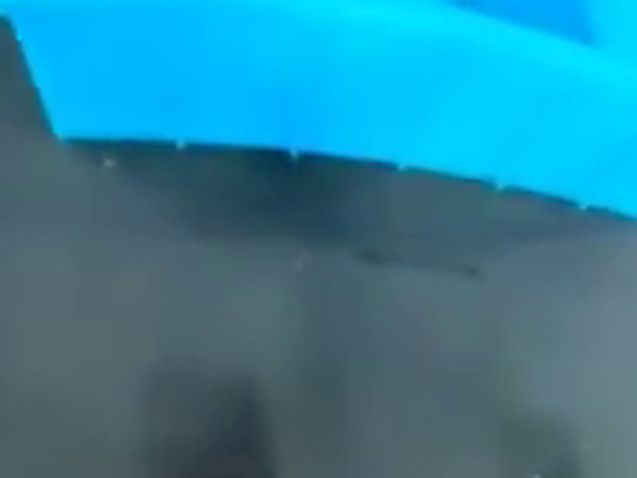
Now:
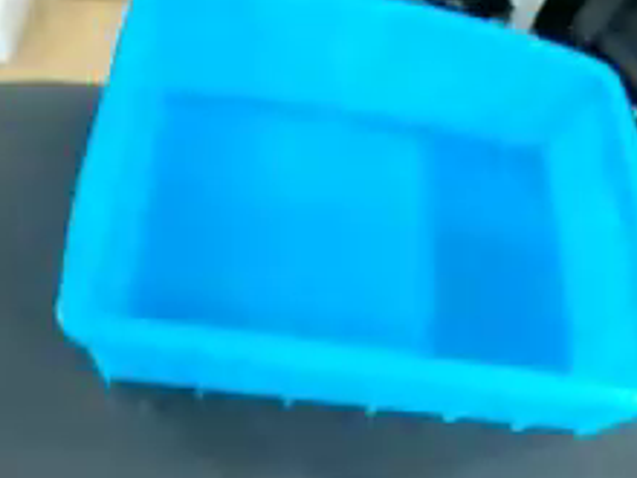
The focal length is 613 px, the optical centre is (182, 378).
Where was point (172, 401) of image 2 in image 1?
[148, 160]
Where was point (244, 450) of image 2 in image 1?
[244, 214]
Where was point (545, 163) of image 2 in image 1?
out of view
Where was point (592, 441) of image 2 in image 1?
out of view
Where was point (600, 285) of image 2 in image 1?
out of view
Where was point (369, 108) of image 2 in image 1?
out of view
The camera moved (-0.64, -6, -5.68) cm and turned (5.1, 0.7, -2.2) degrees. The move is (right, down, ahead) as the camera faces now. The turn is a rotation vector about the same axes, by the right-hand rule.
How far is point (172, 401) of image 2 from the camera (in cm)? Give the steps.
In image 1: (148, 160)
Lens distortion: too large to triangulate
Estimated depth ≈ 24.1 cm
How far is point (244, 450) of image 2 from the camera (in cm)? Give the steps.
In image 1: (244, 214)
Lens distortion: small
Without the rotation = (244, 214) rotated by (-5.1, -0.7, 2.2) degrees = (240, 274)
Parallax in y = 274 - 450 = -176 px
Pixels from centre = 274 - 378 = -104 px
Depth = (focal length * move down - pixels from centre * move ahead) / parallax = (613 * (-6) - (-104) * (-5.68)) / (-176) = (-3678 - 590.72) / (-176) = -4268.72 / (-176) = 24.3 cm
